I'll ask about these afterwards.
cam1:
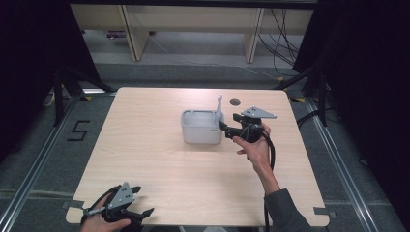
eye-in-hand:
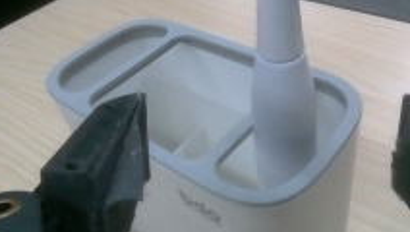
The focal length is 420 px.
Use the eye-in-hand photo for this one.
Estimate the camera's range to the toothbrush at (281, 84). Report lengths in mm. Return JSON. {"result_mm": 135}
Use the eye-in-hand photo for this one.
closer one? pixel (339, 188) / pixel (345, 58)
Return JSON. {"result": "pixel (339, 188)"}
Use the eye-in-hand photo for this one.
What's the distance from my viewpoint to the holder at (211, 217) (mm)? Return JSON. {"result_mm": 160}
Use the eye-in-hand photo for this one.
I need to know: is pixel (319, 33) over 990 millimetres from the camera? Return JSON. {"result": false}
